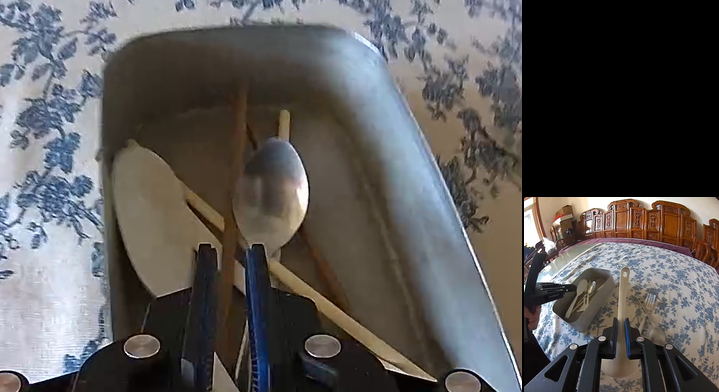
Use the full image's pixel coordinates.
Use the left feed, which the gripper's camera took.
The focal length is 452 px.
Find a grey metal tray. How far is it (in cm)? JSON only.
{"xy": [424, 161], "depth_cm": 16.2}
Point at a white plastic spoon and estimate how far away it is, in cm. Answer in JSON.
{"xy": [153, 212], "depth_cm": 17.1}
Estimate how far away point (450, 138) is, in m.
0.239
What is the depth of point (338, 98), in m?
0.227
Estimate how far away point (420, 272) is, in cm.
17.4
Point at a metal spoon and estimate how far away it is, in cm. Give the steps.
Position in the image: (274, 194)
Edge pixels: (238, 179), (306, 210)
Apparent size = sqrt((306 - 238)^2 + (210 - 179)^2) = 75 px
True size: about 3.0 cm
Distance from the camera = focal length * true size / apparent size = 452 * 3.0 / 75 = 18.1 cm
